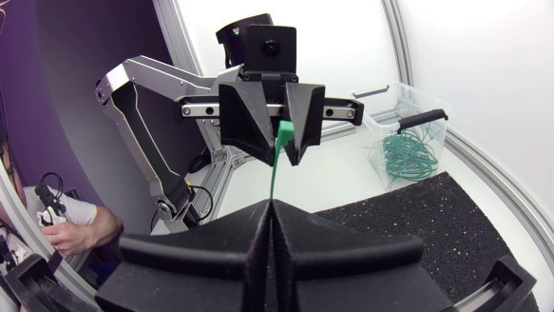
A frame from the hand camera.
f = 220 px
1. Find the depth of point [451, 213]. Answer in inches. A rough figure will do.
12
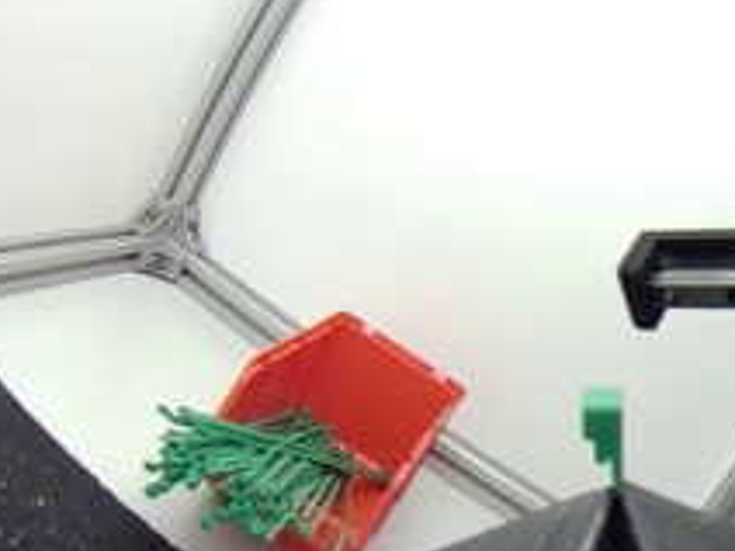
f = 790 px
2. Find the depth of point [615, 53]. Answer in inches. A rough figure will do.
29
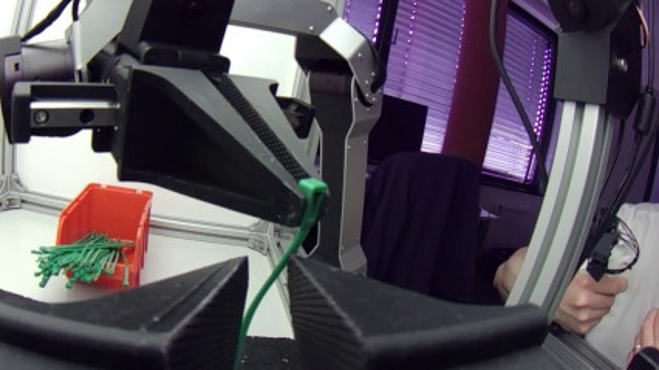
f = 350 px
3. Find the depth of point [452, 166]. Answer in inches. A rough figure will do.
45
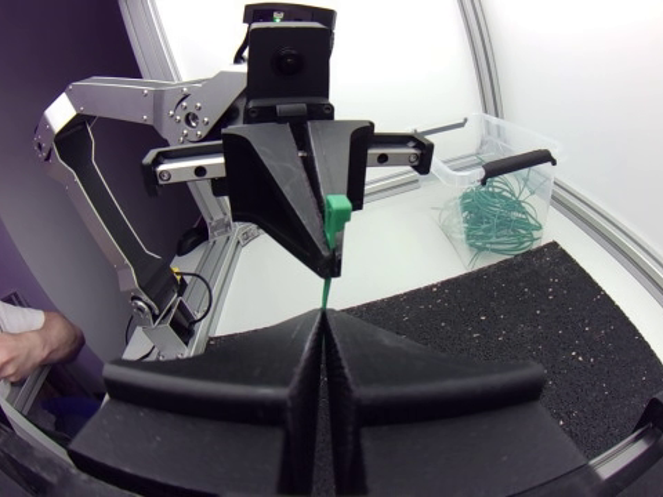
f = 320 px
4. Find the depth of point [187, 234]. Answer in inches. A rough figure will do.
34
